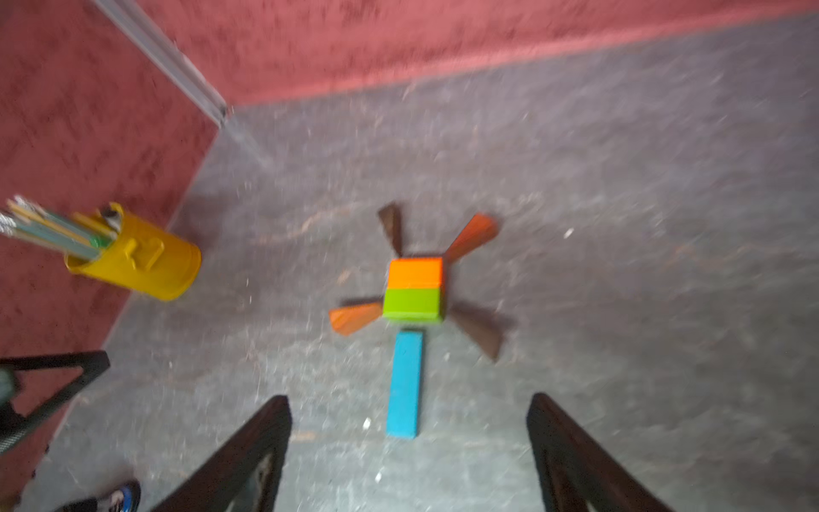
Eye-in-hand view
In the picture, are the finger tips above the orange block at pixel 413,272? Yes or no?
No.
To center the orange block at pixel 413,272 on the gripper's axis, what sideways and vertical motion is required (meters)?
Shift 0.008 metres to the right and 0.075 metres down.
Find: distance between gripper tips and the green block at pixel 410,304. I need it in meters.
0.209 metres away.
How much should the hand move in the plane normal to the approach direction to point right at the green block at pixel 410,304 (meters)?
To center the green block at pixel 410,304 on the tool axis, the gripper moves 0.004 metres to the right and 0.096 metres down.
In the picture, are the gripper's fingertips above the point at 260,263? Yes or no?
No.
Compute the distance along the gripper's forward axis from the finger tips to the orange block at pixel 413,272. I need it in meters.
The orange block at pixel 413,272: 0.212 metres.
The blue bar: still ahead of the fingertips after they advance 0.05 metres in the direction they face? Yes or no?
yes
